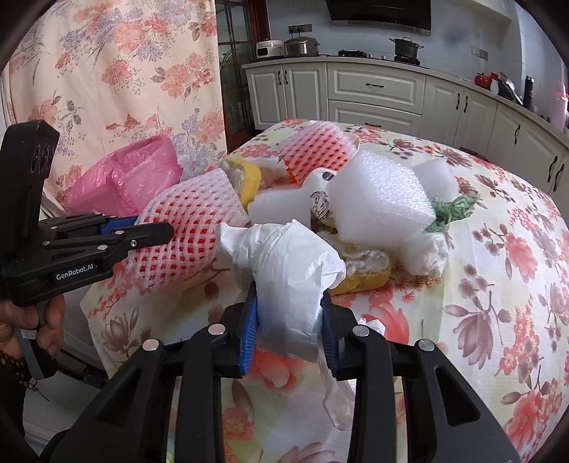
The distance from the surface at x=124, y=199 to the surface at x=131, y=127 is 33.9 cm.
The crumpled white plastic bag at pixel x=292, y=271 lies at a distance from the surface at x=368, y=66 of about 170.4 cm.
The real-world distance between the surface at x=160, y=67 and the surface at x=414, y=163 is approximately 69.5 cm.
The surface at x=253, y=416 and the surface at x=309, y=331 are 9.5 cm apart.
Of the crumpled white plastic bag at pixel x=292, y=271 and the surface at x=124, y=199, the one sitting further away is the surface at x=124, y=199.
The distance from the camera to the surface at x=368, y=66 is 113.3 cm.
